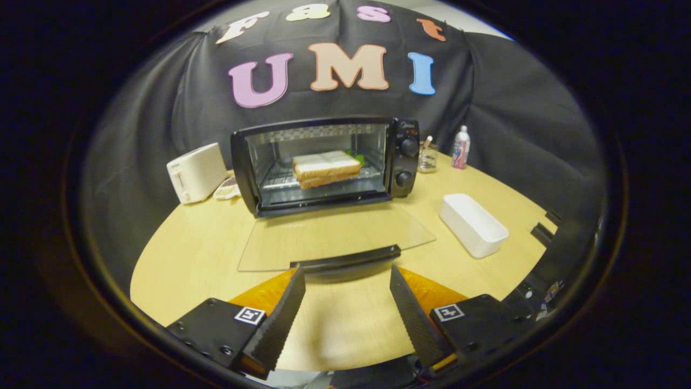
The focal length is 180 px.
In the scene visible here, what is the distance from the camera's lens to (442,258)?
221 mm

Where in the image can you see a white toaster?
(195, 172)

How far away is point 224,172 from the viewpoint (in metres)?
0.525

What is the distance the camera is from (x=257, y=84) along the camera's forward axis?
507mm

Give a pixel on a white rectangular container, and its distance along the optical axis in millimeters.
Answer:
(473, 224), 218 millimeters

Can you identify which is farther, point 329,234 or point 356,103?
point 356,103

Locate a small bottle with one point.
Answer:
(460, 147)

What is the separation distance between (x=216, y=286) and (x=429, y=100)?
1095 millimetres

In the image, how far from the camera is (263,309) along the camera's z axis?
0.246 ft

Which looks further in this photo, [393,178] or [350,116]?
[393,178]

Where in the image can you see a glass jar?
(427,158)

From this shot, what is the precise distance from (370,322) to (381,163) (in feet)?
1.032

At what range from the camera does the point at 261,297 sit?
0.288 feet

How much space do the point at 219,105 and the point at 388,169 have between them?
2.602 ft

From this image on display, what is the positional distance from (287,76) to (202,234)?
72.5 centimetres

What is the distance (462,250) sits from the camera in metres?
0.227

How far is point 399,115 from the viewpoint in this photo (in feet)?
2.384

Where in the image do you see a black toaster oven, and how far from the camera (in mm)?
[402, 156], 316 mm

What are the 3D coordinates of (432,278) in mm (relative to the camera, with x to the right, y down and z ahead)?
(109, 115, 192)

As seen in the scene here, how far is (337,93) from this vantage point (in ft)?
2.026

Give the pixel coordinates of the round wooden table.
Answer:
(184,254)

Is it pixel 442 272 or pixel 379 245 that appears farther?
pixel 379 245

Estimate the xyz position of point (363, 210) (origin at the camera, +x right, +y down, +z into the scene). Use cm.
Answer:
(2.8, 2.1, 35.1)
